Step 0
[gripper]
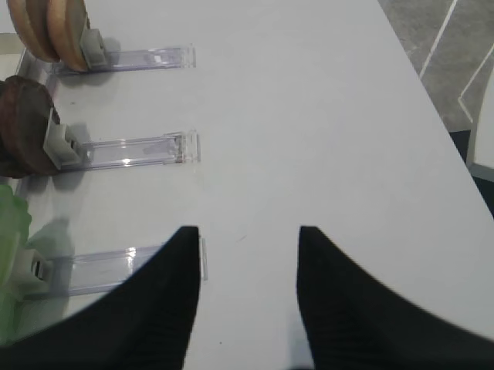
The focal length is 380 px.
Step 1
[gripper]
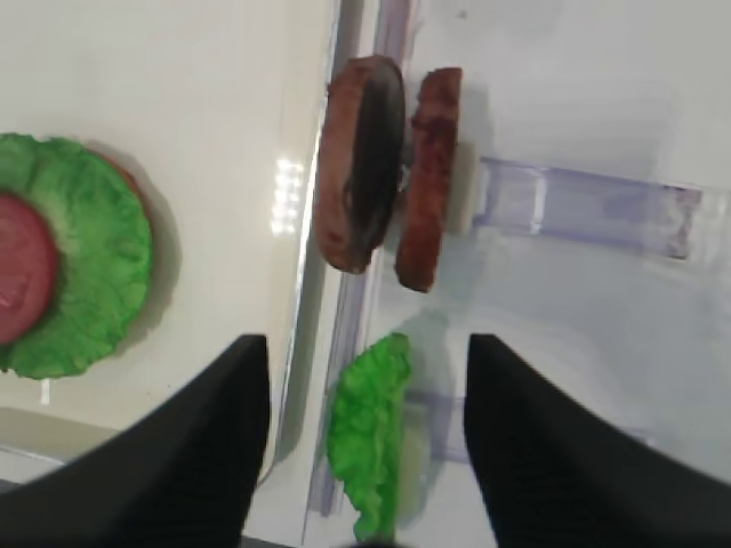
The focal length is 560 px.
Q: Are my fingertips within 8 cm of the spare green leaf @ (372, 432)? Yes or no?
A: no
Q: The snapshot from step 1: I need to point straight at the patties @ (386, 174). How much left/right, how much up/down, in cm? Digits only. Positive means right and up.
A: 0.9, 1.1
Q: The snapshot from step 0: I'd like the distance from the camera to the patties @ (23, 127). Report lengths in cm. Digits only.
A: 31.8
